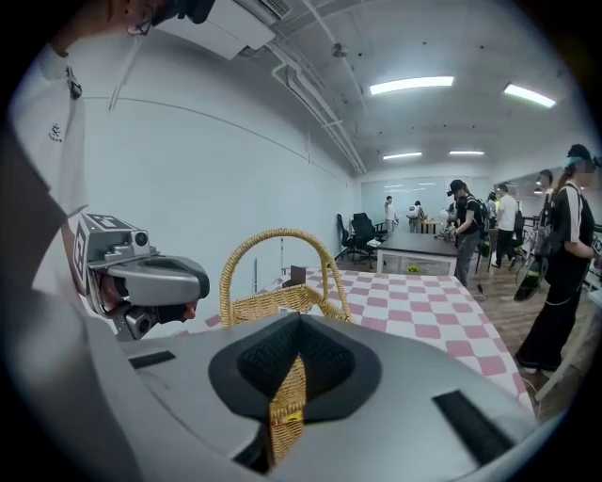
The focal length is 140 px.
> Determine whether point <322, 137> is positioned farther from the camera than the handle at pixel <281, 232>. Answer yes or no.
Yes
